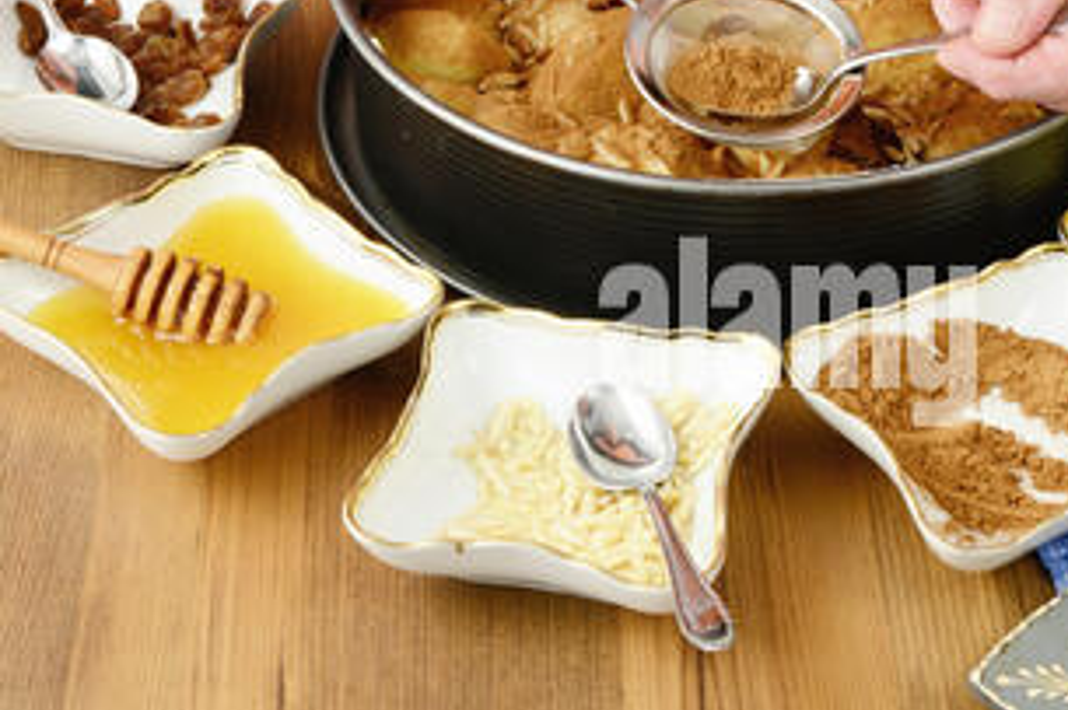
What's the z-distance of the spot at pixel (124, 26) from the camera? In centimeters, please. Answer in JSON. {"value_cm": 101}
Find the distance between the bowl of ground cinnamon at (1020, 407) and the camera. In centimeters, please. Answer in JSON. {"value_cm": 89}
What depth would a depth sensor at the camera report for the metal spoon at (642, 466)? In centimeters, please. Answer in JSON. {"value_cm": 85}
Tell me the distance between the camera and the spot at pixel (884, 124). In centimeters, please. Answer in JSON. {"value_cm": 94}
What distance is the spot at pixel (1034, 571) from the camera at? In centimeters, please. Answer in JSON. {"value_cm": 86}
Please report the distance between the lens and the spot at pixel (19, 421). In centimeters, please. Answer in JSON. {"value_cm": 90}
